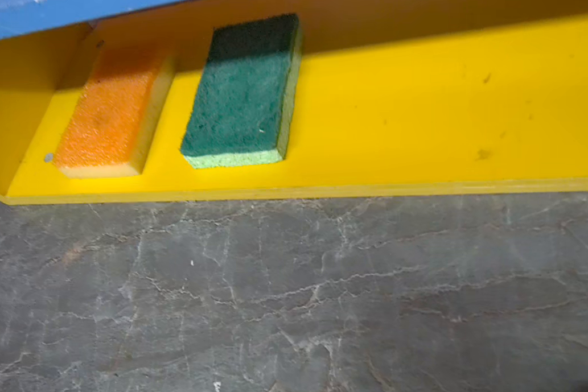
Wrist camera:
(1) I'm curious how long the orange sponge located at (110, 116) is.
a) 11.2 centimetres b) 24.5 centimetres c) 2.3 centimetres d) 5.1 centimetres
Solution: a) 11.2 centimetres
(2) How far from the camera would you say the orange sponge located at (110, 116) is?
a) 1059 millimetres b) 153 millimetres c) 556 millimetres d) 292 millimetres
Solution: d) 292 millimetres
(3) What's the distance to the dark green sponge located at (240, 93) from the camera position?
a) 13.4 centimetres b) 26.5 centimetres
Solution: b) 26.5 centimetres
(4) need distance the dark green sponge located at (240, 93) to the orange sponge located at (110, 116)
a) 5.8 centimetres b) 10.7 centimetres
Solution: b) 10.7 centimetres
